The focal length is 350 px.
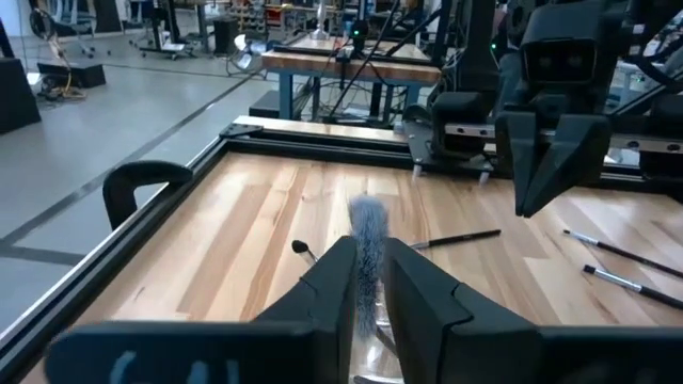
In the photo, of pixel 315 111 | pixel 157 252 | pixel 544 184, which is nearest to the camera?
pixel 544 184

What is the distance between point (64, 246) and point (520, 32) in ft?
6.353

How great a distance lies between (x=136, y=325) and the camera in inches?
1.35

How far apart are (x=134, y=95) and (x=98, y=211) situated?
7.495 feet

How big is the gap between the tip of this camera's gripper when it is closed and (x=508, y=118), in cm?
20.3

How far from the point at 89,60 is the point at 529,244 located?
522.0cm

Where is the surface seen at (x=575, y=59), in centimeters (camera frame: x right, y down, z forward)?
(15.8, -9.3, 23.3)

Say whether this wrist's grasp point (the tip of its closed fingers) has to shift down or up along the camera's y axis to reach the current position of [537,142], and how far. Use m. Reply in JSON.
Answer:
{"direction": "up", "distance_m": 0.058}

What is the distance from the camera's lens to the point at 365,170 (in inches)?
21.77

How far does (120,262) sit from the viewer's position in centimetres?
32.3

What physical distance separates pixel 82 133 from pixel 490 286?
10.640 ft

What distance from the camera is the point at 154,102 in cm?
343.0

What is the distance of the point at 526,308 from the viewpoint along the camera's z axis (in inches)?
12.60

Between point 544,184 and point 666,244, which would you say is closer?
point 544,184

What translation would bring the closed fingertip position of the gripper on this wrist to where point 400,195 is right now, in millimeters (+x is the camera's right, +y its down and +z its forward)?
(70, -19, 379)

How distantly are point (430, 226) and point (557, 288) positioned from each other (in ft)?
0.481

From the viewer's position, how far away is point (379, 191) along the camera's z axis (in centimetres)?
49.6

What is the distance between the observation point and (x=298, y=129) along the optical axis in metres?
0.676

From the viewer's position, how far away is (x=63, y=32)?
4416mm

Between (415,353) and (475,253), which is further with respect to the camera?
(475,253)

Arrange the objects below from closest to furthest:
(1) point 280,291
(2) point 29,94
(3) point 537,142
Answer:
(3) point 537,142 < (1) point 280,291 < (2) point 29,94

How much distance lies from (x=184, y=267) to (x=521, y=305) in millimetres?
324

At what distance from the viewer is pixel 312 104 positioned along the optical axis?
255.0 cm

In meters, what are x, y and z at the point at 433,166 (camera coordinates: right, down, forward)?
(0.142, -0.045, 0.547)

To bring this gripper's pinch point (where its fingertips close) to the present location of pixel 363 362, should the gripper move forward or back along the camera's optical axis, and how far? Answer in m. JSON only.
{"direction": "forward", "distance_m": 0.150}

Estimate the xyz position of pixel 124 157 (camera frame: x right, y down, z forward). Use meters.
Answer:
(-1.517, -0.263, 2.369)

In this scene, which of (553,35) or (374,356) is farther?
(374,356)
